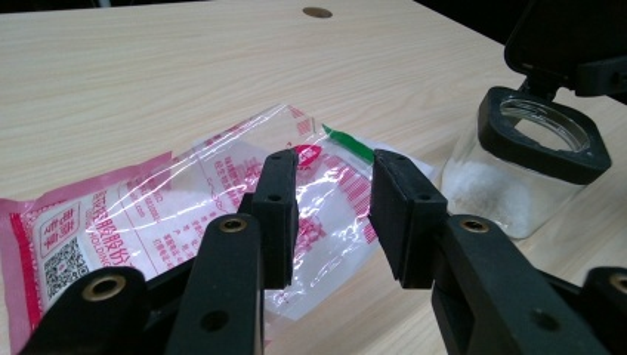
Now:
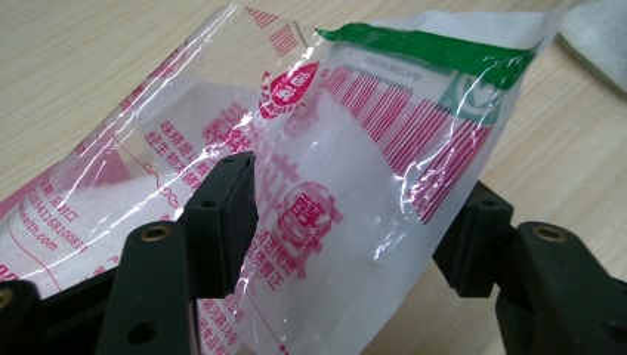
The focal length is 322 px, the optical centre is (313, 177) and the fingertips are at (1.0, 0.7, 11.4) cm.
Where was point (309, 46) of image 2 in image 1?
[316, 133]
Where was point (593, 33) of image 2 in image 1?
[459, 179]
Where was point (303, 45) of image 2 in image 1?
[313, 132]
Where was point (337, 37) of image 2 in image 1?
[333, 136]
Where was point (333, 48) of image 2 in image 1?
[332, 143]
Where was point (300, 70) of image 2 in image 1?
[310, 147]
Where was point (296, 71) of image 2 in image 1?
[307, 147]
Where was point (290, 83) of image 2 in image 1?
[302, 153]
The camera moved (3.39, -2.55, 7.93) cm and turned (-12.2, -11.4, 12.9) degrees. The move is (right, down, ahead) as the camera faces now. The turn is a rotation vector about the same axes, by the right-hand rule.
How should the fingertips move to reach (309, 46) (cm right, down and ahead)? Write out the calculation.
In image 1: (316, 133)
Lens distortion: small
With the camera's turn undone = (316, 133) rotated by (12.2, 11.4, -12.9) degrees = (364, 52)
Shift in x = 364 - 309 = 55 px
Pixels from centre = 364 - 313 = 51 px
Depth = (focal length * move right - pixels from centre * move ahead) / shift = (322 * 3.39 - 51 * 7.93) / 55 = (1091.58 - 404.43) / 55 = 687.15 / 55 = 12.5 cm
Right of the camera = (x - centre x) * depth / focal length = (309 - 313) * 12.5 / 322 = -0.2 cm
Down from the camera = (y - centre y) * depth / focal length = (46 - 177) * 12.5 / 322 = -5.1 cm
Offset = (right, down, depth) - fingertips = (-0.2, -5.1, 12.5) - (1.0, 0.7, 11.4) = (-1.2, -5.8, 1.1) cm
Between the fingers? no
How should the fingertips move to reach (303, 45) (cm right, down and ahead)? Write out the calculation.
In image 1: (313, 132)
Lens distortion: small
With the camera's turn undone = (313, 132) rotated by (12.2, 11.4, -12.9) degrees = (360, 51)
Shift in x = 360 - 303 = 57 px
Pixels from centre = 360 - 313 = 47 px
Depth = (focal length * move right - pixels from centre * move ahead) / shift = (322 * 3.39 - 47 * 7.93) / 57 = (1091.58 - 372.71) / 57 = 718.87 / 57 = 12.6 cm
Right of the camera = (x - centre x) * depth / focal length = (303 - 313) * 12.6 / 322 = -0.4 cm
Down from the camera = (y - centre y) * depth / focal length = (45 - 177) * 12.6 / 322 = -5.2 cm
Offset = (right, down, depth) - fingertips = (-0.4, -5.2, 12.6) - (1.0, 0.7, 11.4) = (-1.4, -5.9, 1.2) cm
Between the fingers? no
